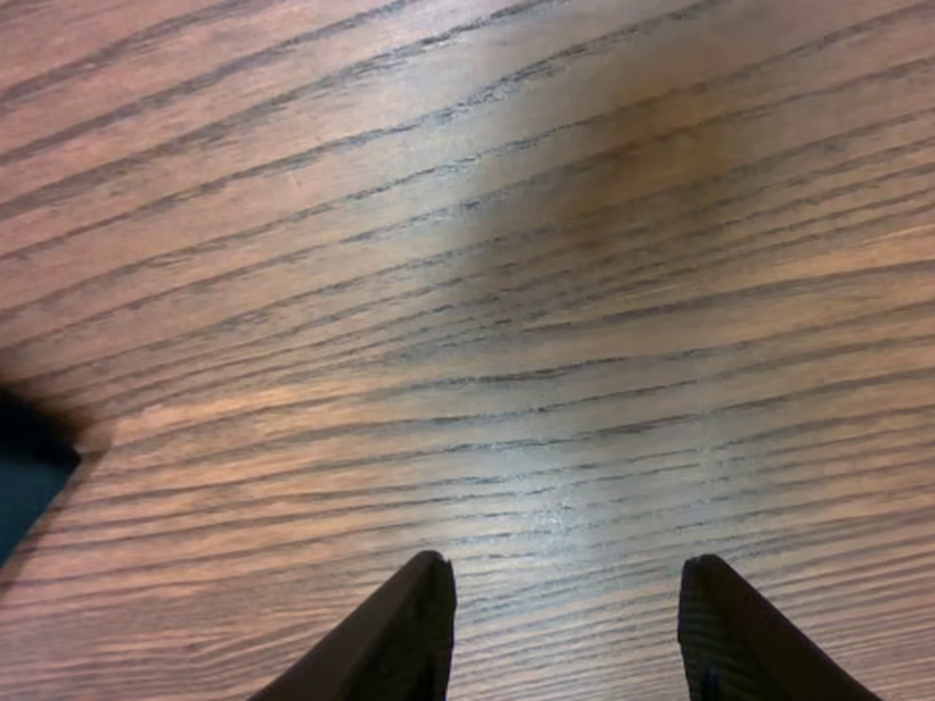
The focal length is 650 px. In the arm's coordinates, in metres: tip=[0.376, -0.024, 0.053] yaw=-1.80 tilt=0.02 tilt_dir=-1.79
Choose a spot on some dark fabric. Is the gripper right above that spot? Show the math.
Dark fabric: pixel (4, 460)
Where the gripper would land: (560, 395)
Error right in the picture ≈ -0.133 m
Error up in the picture ≈ -0.016 m
Picture right, in the arm's axes = (cos(yaw), sin(yaw)) = (cos(-1.80), sin(-1.80)) = (-0.227, -0.974)
Picture up, in the arm's axes = (-sin(yaw), cos(yaw)) = (0.974, -0.227)
Move = error right × picture right + error up × picture up = -0.133 × (-0.227, -0.974) + (-0.016) × (0.974, -0.227) = (0.015, 0.133) m
Goal = tip + move = (0.376, -0.024) + (0.015, 0.133) = (0.391, 0.109) m
Length of the move = √(0.015² + 0.133²) = 0.134 m
Lined up (within 0.02 m)? 0.134 ≥ 0.02, so no
